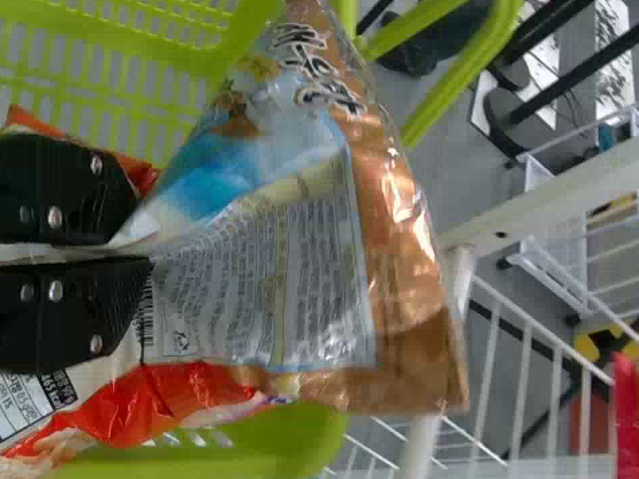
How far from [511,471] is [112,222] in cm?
44.9

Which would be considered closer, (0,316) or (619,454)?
(0,316)

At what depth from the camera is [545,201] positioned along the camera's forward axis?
231mm

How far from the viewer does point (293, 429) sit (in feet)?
0.814

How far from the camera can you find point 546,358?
1.806m

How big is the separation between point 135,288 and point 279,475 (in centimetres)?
13.4

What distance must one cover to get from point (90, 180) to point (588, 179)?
18.6cm

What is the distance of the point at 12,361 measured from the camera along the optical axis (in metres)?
0.108

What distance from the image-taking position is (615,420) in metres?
0.290

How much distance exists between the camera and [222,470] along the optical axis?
8.86 inches

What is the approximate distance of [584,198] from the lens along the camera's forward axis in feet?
0.722

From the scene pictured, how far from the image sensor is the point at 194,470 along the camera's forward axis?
22.0 cm

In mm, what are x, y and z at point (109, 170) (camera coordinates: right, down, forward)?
(-56, -18, 142)

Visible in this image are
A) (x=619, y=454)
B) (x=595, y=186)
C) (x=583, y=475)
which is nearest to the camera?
(x=595, y=186)

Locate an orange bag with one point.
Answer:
[178, 401]

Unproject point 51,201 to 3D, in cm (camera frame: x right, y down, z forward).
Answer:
(-6.1, -0.9, 12.1)

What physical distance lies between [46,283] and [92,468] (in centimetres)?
12.3

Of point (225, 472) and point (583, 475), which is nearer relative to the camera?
point (225, 472)
